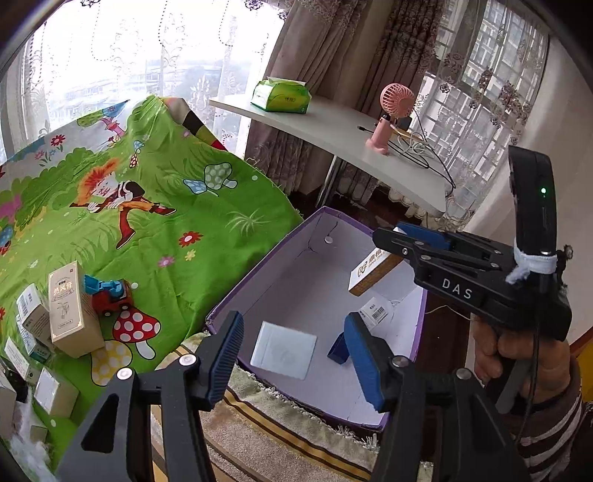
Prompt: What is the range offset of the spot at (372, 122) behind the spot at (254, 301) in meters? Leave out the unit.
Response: 0.40

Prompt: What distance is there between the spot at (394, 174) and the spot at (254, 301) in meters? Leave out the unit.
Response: 0.37

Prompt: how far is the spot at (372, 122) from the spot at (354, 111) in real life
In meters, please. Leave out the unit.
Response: 0.11

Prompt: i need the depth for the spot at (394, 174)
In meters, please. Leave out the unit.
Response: 0.41

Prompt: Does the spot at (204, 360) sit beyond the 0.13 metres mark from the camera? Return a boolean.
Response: false

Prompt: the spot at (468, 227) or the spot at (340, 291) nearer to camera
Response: spot at (340, 291)

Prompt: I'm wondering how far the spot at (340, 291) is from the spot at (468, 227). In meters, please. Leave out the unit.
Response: 1.35

